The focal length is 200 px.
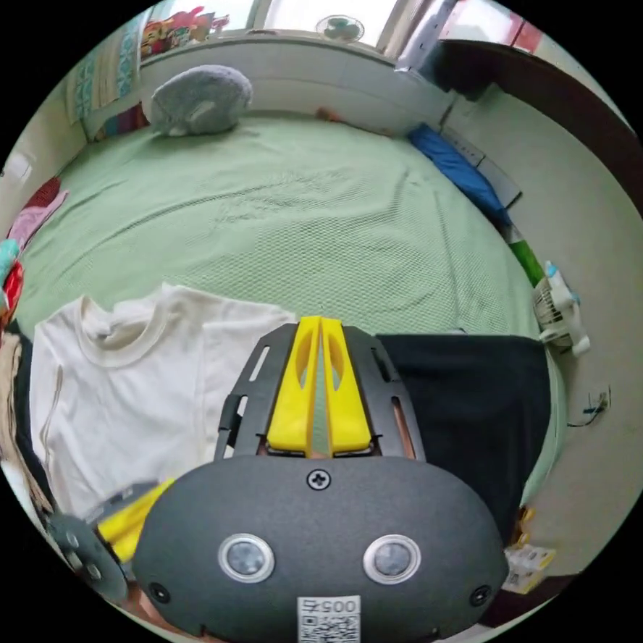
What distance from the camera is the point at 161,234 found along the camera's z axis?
29.5 centimetres

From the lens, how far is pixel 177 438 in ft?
0.621

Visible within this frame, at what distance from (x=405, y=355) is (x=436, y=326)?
191 mm

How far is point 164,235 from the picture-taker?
0.295 m

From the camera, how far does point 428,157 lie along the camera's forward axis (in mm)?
813

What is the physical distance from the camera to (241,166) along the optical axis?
0.446 metres

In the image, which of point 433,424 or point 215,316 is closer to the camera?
point 433,424

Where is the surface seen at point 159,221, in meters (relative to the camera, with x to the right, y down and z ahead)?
(-0.333, -0.205, 0.307)

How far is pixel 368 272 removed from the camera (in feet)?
1.104

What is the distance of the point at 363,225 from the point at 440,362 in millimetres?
326

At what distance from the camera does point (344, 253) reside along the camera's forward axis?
13.61 inches

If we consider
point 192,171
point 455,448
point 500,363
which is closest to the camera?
point 455,448

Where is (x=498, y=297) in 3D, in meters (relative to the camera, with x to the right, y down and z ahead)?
(0.479, -0.067, 0.420)

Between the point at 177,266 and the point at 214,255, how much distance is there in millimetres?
67

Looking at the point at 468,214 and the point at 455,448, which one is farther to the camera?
the point at 468,214

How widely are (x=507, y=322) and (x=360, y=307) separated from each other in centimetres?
43.3

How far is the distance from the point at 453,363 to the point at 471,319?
267mm

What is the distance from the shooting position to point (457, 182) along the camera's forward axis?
688 mm

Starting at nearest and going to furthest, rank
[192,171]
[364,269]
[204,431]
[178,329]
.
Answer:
[204,431] < [178,329] < [364,269] < [192,171]

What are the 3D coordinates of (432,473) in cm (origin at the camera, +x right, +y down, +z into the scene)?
(3.1, 4.3, 4.2)

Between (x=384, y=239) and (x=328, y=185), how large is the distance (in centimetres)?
21.9

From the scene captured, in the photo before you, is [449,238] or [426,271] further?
[449,238]

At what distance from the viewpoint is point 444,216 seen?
1.688 ft
